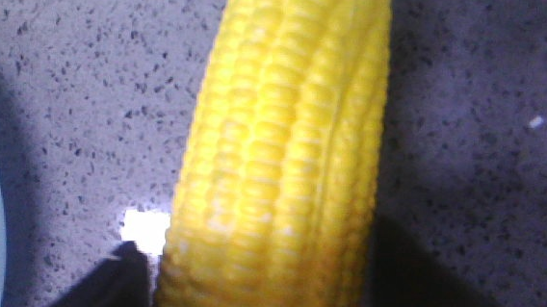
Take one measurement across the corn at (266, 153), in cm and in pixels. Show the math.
Real span ≈ 4.5 cm
Endpoints: (188, 140), (377, 173)
Span in pixels = √((377 − 188)² + (173 − 140)²) = 192 px
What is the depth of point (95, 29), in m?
0.162
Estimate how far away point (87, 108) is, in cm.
16.3
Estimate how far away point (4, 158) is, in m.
0.170
